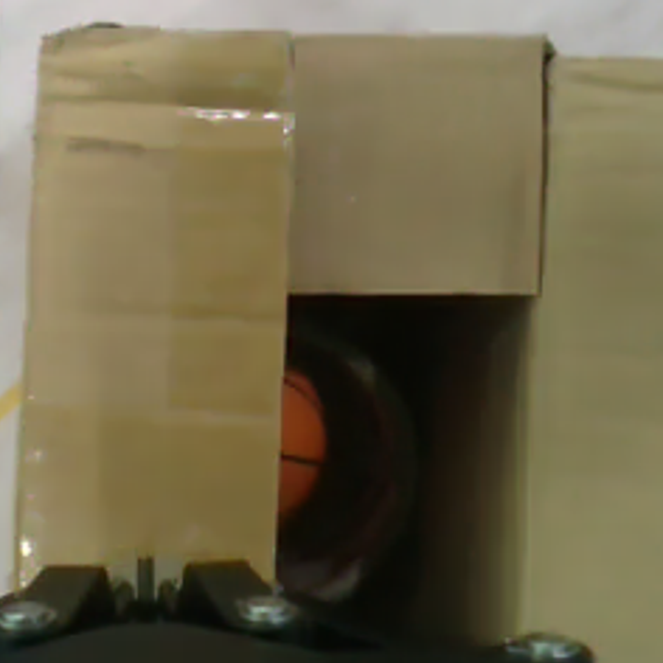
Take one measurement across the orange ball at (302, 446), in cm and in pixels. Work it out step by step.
Real span ≈ 3.7 cm
Endpoints: (300, 507), (305, 378)
Span in pixels = √((305 − 300)² + (507 − 378)²) = 129 px
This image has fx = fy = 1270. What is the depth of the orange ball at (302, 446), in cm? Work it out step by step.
Distance from the camera = focal length × real span ÷ span in pixels = 1270 × 3.7 ÷ 129 = 36.4 cm
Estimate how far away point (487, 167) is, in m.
0.28
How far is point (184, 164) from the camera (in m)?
0.25
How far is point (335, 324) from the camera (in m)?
0.36
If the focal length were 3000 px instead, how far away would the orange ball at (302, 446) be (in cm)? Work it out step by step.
Distance from the camera = focal length × real span ÷ span in pixels = 3000 × 3.7 ÷ 129 = 86.0 cm
